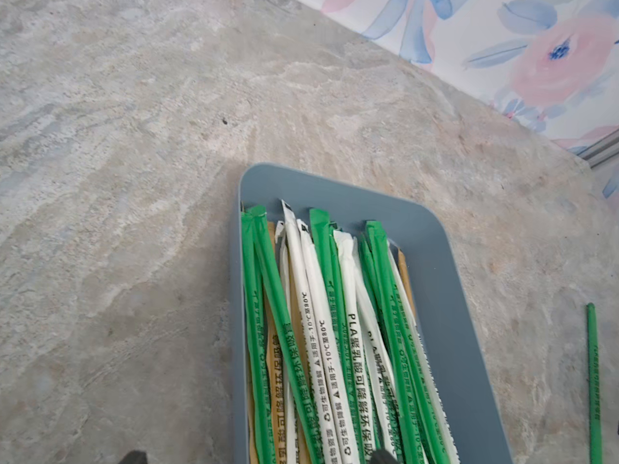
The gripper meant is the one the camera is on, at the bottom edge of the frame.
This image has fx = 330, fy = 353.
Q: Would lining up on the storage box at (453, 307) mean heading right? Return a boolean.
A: True
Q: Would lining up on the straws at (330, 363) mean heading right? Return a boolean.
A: True
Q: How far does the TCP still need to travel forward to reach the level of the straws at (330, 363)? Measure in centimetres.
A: Still 9.7 cm.
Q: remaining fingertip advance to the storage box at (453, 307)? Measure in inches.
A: The storage box at (453, 307) is 6.2 in ahead.
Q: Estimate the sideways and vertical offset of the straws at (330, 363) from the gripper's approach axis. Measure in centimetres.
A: Move the gripper 4.3 cm to the right and 5.0 cm down.
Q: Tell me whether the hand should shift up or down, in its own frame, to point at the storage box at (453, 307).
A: It's down in the gripper's frame.
